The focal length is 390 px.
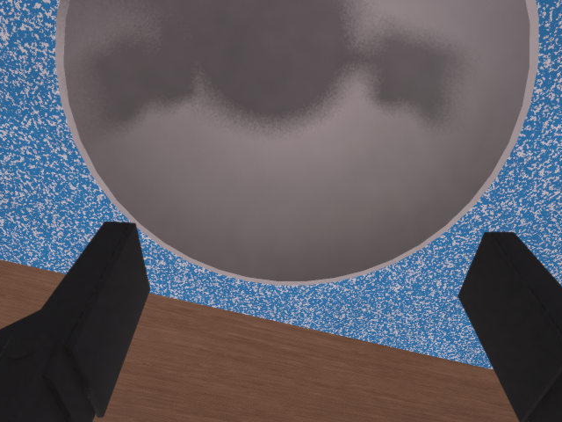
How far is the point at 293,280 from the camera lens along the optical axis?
0.210 metres

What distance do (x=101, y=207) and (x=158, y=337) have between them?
161.0 cm

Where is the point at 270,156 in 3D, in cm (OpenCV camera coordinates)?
(-0.6, -3.3, 24.1)

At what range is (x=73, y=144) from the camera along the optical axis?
0.247m

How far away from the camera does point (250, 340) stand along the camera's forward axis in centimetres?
173.7

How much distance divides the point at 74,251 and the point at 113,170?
0.148 m

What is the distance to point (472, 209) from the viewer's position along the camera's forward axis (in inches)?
10.73

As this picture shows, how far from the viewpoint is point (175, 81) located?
0.207 meters

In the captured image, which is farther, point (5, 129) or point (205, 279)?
point (205, 279)

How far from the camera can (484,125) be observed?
17.7cm

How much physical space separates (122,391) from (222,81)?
7.059 ft

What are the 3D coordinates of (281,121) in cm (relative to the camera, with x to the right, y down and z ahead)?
(0.0, -5.2, 23.3)

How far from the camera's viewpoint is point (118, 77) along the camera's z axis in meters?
0.181

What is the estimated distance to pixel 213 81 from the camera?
21.7cm

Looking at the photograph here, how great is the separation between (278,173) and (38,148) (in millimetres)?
152

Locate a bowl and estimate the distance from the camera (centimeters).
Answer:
[295, 122], 23.3 centimeters
